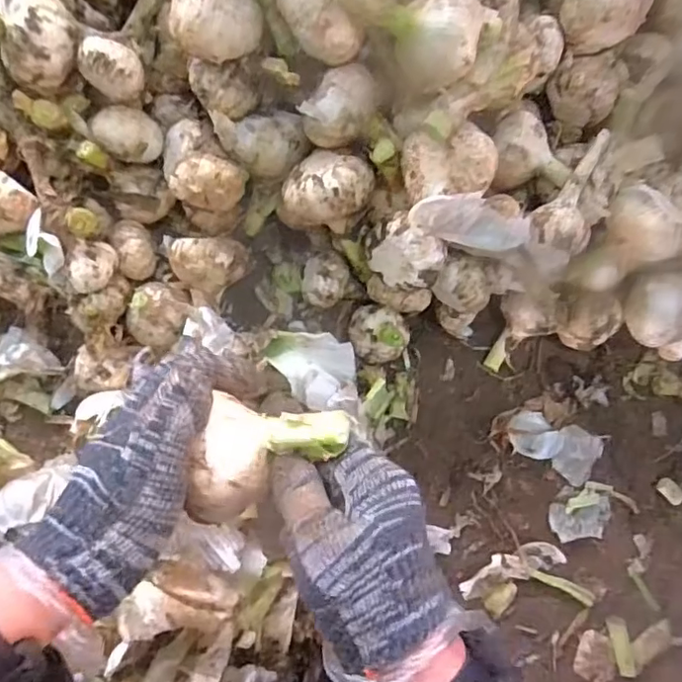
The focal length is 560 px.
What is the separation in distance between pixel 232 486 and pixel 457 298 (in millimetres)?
220

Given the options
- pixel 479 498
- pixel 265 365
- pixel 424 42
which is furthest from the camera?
pixel 479 498

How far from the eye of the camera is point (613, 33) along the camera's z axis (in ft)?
1.246

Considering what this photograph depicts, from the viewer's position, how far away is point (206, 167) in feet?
1.205

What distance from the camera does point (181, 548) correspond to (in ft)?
1.267

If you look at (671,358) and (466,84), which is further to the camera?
(671,358)

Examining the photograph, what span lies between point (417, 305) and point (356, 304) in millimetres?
61

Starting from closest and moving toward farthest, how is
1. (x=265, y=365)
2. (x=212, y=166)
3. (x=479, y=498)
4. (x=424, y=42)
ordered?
1. (x=424, y=42)
2. (x=212, y=166)
3. (x=265, y=365)
4. (x=479, y=498)

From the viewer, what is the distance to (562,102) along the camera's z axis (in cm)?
40.1

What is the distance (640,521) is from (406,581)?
1.131 feet

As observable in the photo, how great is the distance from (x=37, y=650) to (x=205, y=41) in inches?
13.08

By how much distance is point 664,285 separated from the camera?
42.8cm

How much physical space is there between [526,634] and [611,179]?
376mm

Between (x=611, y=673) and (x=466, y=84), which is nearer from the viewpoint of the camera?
(x=466, y=84)

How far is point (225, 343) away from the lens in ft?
1.403

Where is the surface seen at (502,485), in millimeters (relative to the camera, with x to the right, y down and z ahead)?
(138, 124, 482)

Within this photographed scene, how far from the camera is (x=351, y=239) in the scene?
41.5cm

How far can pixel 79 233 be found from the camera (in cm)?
38.2

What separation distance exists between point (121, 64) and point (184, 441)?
0.263m

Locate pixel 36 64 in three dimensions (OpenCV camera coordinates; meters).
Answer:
(-0.196, -0.178, 0.362)

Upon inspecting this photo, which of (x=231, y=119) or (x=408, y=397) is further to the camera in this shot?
(x=408, y=397)

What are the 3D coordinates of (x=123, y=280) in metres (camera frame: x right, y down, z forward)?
(-0.163, -0.046, 0.421)

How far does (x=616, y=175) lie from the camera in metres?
0.394
